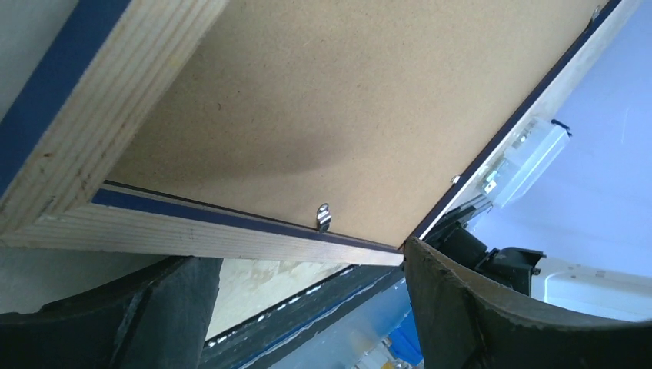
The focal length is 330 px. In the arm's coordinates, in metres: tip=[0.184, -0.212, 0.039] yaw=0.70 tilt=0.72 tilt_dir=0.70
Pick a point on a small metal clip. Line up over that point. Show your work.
Small metal clip: at (324, 217)
Where the gripper would land: (281, 209)
Gap right in the image ~ 0.027 m
Gap up in the image ~ -0.030 m
Image right, in the arm's axes = (cos(yaw), sin(yaw)) = (cos(0.70), sin(0.70)) = (0.765, 0.644)
Image up, in the arm's axes = (-sin(yaw), cos(yaw)) = (-0.644, 0.765)
Move = gap right * image right + gap up * image up = 0.027 * (0.765, 0.644) + (-0.030) * (-0.644, 0.765) = (0.040, -0.006) m
Goal = tip + move = (0.184, -0.212) + (0.040, -0.006) = (0.224, -0.218) m
Distance to move = sqrt(0.040**2 + (-0.006)**2) = 0.040 m
Already lined up (within 0.02 m)? 0.040 >= 0.02, so no
